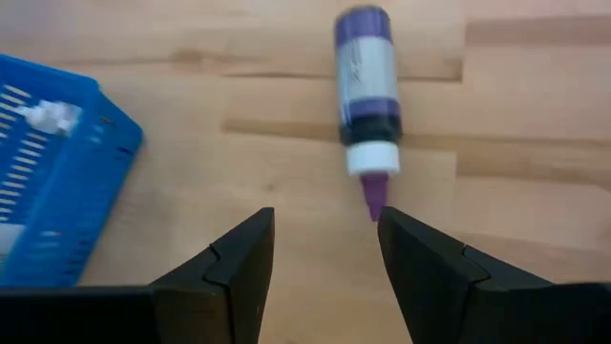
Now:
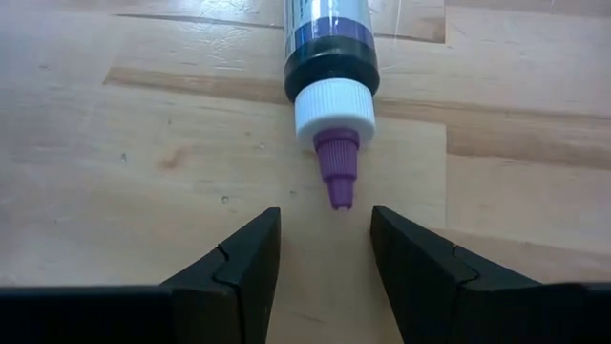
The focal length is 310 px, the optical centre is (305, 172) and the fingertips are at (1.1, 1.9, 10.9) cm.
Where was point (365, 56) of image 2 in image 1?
[391, 123]
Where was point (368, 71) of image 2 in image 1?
[393, 133]
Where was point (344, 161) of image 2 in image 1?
[378, 194]
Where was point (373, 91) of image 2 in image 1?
[398, 141]
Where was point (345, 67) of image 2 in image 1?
[377, 133]
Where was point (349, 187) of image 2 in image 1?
[381, 210]
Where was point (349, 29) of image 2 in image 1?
[380, 106]
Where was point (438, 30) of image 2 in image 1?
[457, 69]
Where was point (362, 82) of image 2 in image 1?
[390, 139]
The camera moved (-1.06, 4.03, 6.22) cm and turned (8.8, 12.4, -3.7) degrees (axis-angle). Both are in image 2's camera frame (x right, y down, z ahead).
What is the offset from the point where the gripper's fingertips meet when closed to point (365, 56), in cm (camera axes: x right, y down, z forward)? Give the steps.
In image 1: (391, 123)
Lens distortion: small
With the camera's turn undone = (391, 123) rotated by (-8.8, -12.4, 3.7) degrees = (323, 175)
Shift in y = 175 - 56 = 119 px
Pixels from centre = 175 - 172 = 3 px
Depth = (focal length × move down - pixels from centre × move ahead) / shift = (310 × 4.03 - 3 × 6.22) / 119 = (1249.3 - 18.66) / 119 = 1230.64 / 119 = 10.3 cm
Right of the camera = (x - centre x) × depth / focal length = (365 - 305) × 10.3 / 310 = 2.0 cm
Down from the camera = (y - centre y) × depth / focal length = (56 - 172) × 10.3 / 310 = -3.9 cm
From the fingertips = (right, down, depth) - fingertips = (2.0, -3.9, 10.3) - (1.1, 1.9, 10.9) = (0.9, -5.8, -0.6) cm
Would the fingertips close on that exact spot? no
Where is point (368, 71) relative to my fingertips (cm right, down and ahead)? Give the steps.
In image 1: (393, 133)
Lens distortion: small
With the camera's turn undone = (393, 133) rotated by (-8.8, -12.4, 3.7) degrees = (324, 185)
Shift in y = 185 - 71 = 114 px
Pixels from centre = 185 - 172 = 13 px
Depth = (focal length × move down - pixels from centre × move ahead) / shift = (310 × 4.03 - 13 × 6.22) / 114 = (1249.3 - 80.86) / 114 = 1168.44 / 114 = 10.2 cm
Right of the camera = (x - centre x) × depth / focal length = (368 - 305) × 10.2 / 310 = 2.1 cm
Down from the camera = (y - centre y) × depth / focal length = (71 - 172) × 10.2 / 310 = -3.3 cm
From the fingertips = (right, down, depth) - fingertips = (2.1, -3.3, 10.2) - (1.1, 1.9, 10.9) = (1.0, -5.2, -0.7) cm
Would the fingertips close on that exact spot? no
